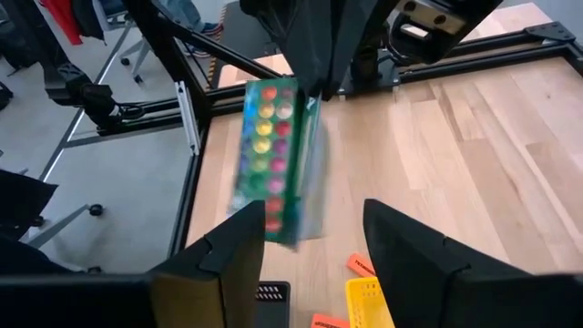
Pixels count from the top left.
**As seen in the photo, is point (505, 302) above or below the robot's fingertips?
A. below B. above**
A. below

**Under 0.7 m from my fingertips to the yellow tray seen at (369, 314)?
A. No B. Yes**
B. Yes

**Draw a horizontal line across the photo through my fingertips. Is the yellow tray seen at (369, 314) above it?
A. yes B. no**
B. no

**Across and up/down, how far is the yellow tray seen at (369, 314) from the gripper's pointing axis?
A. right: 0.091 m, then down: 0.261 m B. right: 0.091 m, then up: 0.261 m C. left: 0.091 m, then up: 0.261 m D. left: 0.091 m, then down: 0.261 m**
A. right: 0.091 m, then down: 0.261 m

